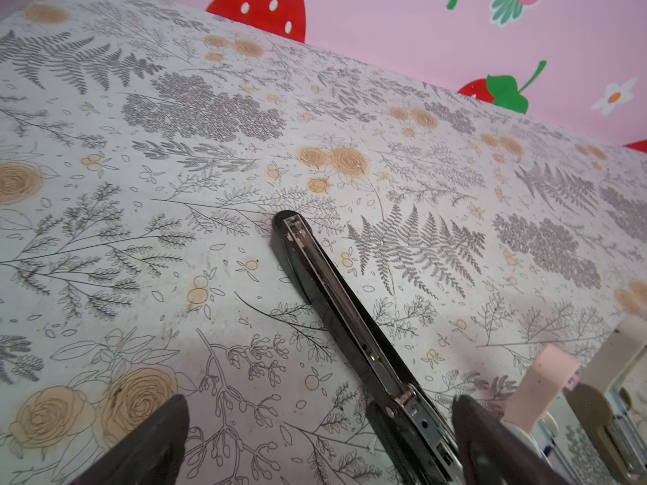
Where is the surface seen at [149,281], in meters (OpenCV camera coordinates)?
(-0.117, 0.025, 0.182)

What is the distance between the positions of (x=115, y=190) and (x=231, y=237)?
0.096 m

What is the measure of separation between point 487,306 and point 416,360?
0.308 feet

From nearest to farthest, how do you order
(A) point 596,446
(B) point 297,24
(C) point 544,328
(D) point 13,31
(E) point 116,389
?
(E) point 116,389 < (A) point 596,446 < (C) point 544,328 < (D) point 13,31 < (B) point 297,24

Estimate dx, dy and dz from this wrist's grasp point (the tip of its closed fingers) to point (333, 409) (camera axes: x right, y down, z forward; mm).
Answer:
(7, 44, 75)

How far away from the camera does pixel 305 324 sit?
19.2 cm

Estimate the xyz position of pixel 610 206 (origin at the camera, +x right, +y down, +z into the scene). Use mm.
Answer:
(420, -49, 400)

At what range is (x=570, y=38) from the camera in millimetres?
452

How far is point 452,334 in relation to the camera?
8.55 inches

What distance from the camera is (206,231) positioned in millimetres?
213

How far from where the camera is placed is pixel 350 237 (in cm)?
24.6

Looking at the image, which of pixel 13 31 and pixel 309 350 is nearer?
pixel 309 350

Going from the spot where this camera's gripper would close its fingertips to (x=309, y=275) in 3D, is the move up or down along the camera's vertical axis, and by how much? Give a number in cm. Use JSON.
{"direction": "up", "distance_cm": 3.2}

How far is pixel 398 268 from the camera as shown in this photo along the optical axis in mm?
240

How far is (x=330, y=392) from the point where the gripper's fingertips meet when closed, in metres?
0.088

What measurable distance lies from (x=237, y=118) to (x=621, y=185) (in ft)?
1.960

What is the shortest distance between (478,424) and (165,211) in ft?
0.751

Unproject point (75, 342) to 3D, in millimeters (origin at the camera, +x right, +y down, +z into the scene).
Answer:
(-143, 54, 153)

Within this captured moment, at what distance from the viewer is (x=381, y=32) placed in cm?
45.1

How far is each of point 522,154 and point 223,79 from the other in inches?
17.03

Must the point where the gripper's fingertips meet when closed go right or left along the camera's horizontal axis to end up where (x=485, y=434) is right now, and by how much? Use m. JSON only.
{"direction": "right", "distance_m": 0.046}

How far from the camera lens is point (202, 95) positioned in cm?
30.2

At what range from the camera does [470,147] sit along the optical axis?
1.276 ft

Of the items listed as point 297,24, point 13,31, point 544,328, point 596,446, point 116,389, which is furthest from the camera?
point 297,24

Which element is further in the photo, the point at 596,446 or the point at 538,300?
the point at 538,300

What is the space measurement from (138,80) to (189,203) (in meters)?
0.167

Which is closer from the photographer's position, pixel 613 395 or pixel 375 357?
pixel 375 357
